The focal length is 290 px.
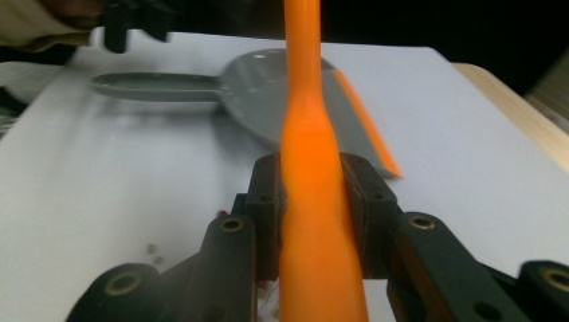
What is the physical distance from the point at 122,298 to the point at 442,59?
0.501 metres

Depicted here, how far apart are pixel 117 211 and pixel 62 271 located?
45 millimetres

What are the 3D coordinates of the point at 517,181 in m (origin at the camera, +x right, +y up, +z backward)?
(0.210, -0.019, -0.260)

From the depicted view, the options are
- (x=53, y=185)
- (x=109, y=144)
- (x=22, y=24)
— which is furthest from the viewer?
(x=22, y=24)

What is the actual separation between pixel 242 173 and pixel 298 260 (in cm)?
16.3

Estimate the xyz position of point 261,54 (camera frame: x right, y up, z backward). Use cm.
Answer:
(-2.5, 11.4, -31.4)

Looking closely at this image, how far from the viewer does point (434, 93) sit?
1.190ft

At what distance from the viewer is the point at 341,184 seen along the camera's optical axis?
0.287 feet

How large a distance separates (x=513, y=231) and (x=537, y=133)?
209 mm

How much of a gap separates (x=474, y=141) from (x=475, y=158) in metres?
0.029

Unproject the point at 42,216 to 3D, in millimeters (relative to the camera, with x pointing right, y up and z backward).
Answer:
(-156, -36, -187)

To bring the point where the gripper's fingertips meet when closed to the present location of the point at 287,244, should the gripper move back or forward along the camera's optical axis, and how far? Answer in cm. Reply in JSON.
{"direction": "back", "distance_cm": 3.5}

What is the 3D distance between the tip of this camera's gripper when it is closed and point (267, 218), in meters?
0.042

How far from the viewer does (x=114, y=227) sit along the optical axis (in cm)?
18.7

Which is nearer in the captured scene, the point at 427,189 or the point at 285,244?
the point at 285,244

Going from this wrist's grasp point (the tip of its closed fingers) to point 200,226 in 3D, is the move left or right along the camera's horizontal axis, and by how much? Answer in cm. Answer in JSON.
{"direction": "left", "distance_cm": 6.5}

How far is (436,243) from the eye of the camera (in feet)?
0.199

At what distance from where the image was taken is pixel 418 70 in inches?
15.89

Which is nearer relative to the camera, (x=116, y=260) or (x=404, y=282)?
(x=404, y=282)

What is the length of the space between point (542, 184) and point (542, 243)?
0.075 metres

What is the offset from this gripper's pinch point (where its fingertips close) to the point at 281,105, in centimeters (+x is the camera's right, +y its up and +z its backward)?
(-1.2, 6.3, -18.9)

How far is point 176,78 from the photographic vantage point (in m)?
0.252

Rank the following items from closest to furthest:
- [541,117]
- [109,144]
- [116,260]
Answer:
[116,260] → [109,144] → [541,117]

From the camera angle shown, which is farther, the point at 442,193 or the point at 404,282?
the point at 442,193

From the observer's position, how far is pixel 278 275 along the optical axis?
0.077m

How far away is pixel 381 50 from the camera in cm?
44.3

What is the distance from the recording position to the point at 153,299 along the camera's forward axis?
5.4cm
